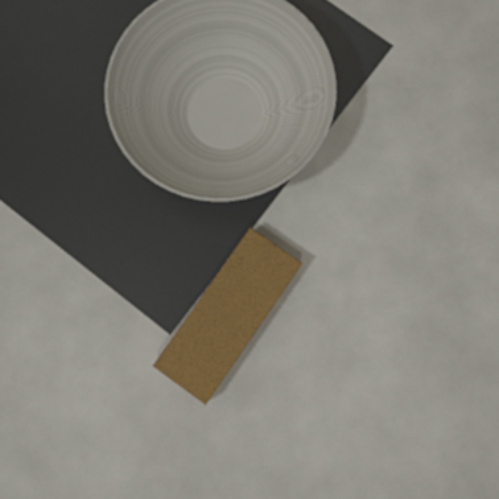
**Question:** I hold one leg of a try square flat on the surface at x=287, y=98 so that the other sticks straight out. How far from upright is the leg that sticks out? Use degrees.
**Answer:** 43

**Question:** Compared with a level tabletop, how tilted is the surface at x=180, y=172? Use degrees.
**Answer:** 46

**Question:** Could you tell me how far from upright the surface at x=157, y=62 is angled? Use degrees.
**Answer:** 45

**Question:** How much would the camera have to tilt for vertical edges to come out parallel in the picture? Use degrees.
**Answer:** 83

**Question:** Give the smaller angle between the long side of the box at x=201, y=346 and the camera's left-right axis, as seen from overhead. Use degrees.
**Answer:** 55

